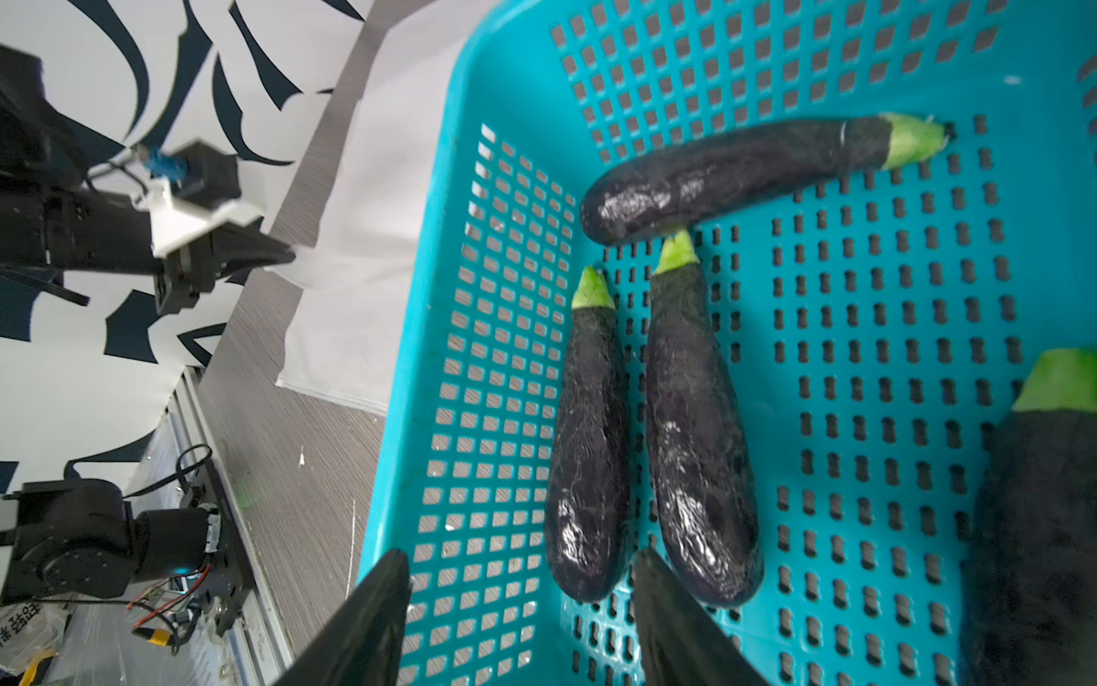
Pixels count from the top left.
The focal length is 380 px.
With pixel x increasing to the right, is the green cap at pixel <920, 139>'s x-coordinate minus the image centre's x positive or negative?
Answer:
Positive
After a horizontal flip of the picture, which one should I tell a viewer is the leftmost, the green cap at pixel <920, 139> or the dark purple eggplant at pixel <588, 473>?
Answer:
The green cap
